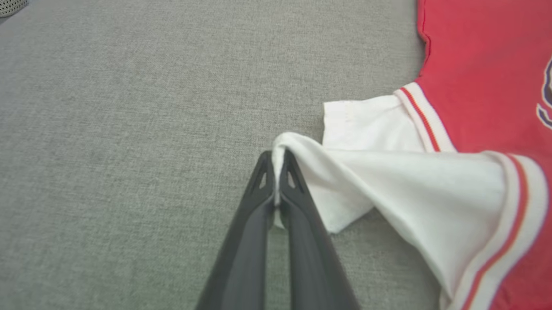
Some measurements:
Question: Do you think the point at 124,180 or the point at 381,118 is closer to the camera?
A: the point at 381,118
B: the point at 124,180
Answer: B

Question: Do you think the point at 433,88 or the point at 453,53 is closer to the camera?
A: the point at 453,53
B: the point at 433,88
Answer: B

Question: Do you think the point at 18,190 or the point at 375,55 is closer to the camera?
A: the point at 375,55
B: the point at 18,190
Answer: B

